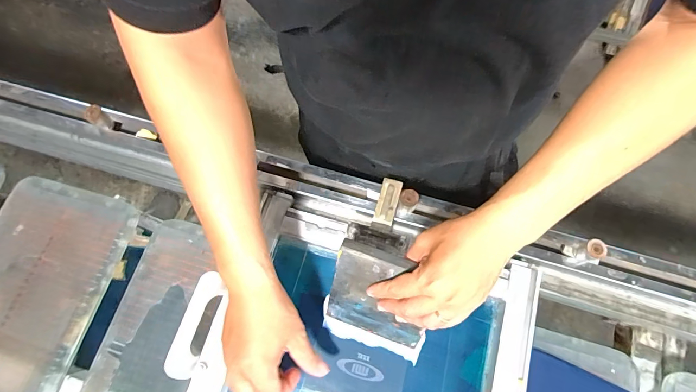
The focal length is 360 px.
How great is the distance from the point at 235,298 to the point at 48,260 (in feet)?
1.077

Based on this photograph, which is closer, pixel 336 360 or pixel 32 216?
pixel 336 360

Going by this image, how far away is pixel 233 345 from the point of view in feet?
1.164

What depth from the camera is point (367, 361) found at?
17.66 inches

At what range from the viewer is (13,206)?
52.4 cm

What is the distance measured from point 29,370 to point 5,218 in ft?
0.716

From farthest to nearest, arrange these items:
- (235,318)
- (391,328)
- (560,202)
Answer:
1. (391,328)
2. (235,318)
3. (560,202)

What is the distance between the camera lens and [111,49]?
6.735 feet

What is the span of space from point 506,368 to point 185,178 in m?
0.412

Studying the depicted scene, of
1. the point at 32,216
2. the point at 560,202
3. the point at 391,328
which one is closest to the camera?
the point at 560,202

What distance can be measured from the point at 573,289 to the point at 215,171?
1.545 ft

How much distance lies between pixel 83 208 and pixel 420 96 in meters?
0.512

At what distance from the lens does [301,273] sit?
0.483m

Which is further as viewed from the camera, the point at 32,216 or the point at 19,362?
the point at 32,216

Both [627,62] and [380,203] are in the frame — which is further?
[380,203]

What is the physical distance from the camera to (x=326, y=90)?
369mm

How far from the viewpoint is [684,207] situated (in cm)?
137.8

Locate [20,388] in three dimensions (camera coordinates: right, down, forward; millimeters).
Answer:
(-403, 237, 444)

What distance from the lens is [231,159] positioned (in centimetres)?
34.0

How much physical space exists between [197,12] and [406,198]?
299 mm

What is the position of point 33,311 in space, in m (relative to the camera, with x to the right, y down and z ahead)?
(-0.417, 0.153, 0.477)

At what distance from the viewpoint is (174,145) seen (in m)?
0.331

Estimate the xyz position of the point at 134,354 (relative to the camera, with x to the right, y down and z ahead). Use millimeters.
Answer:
(-270, 200, 454)
